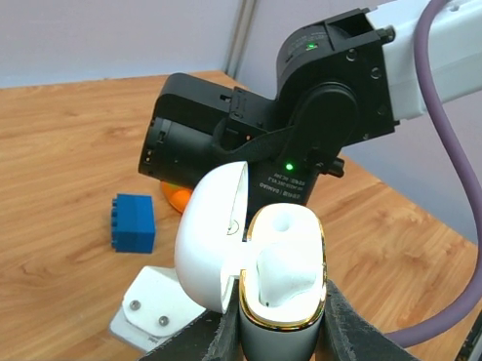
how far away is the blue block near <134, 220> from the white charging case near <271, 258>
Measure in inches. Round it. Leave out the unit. 15
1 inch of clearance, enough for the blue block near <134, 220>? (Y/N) N.
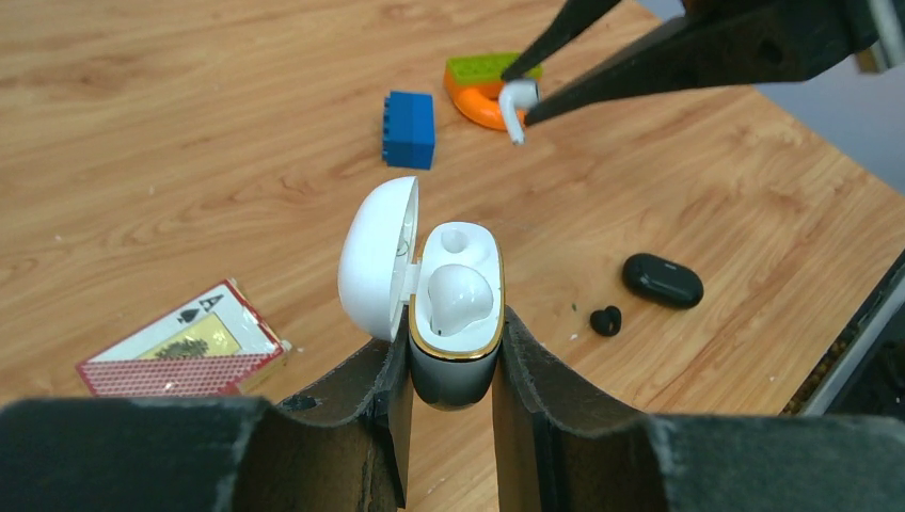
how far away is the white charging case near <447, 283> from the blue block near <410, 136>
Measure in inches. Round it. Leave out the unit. 12
